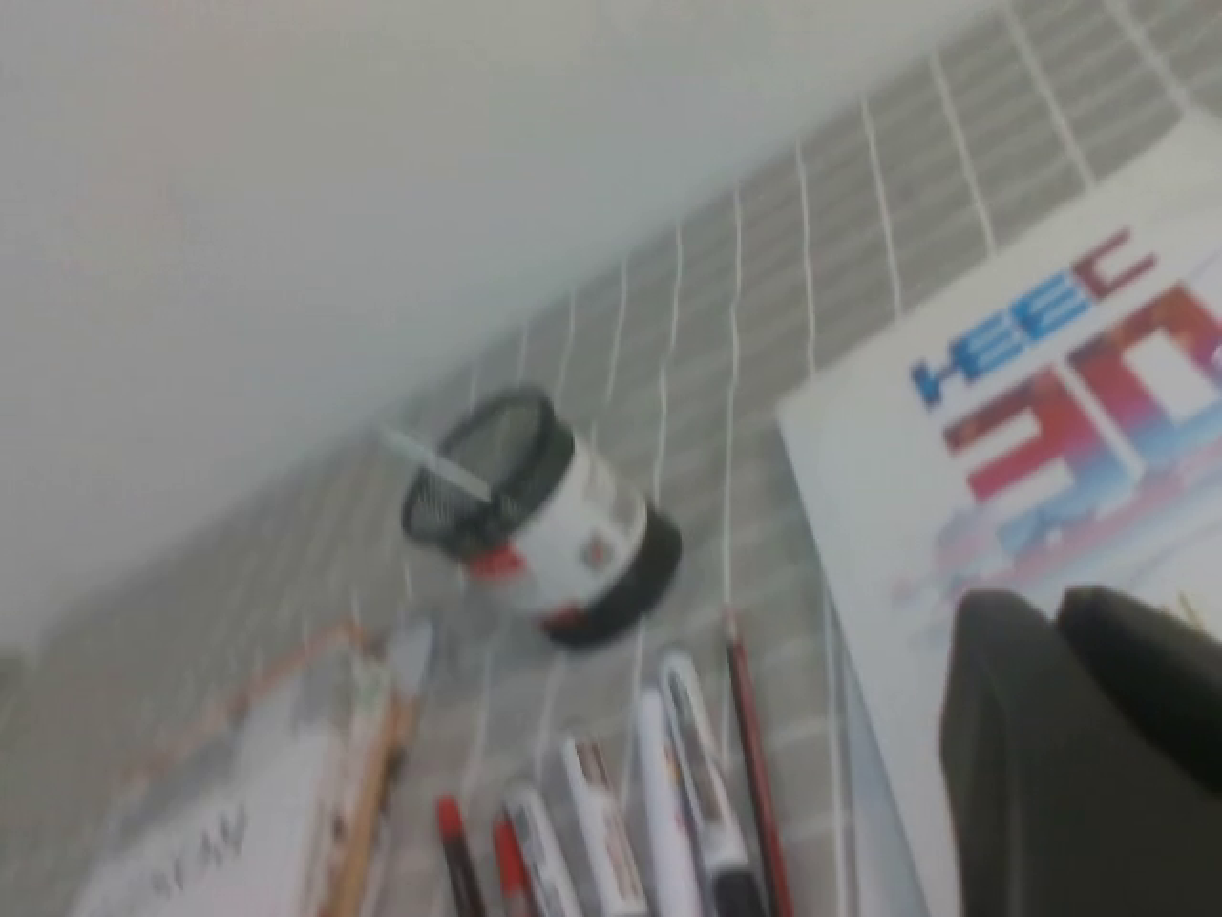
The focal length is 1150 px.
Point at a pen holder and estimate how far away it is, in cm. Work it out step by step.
Pixel: (539, 512)
Opposite edges: (447, 435), (632, 623)
Span in the image = √((632 - 447)² + (623 - 435)²) = 264 px
Real span ≈ 12.4 cm
Depth = focal length · real span / span in the image = 1150 · 12.4 / 264 = 54.0 cm
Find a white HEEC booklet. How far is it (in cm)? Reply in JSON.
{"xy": [1032, 461], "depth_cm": 39.4}
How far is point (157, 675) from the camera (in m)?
0.872
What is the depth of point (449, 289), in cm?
84.6
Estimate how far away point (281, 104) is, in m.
0.772
